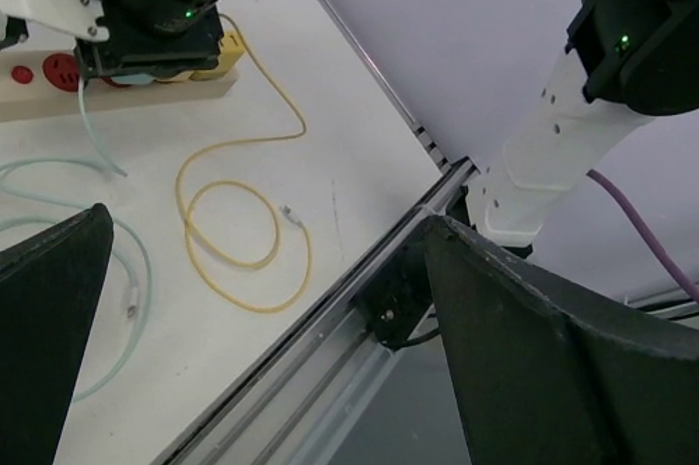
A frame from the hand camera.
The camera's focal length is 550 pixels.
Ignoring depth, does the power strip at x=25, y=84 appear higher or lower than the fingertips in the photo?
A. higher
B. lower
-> A
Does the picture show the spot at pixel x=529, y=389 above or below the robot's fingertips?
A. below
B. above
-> A
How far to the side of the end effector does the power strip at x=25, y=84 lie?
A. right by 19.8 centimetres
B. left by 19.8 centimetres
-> B
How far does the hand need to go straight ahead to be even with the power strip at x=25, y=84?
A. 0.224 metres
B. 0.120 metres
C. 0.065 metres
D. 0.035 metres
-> A
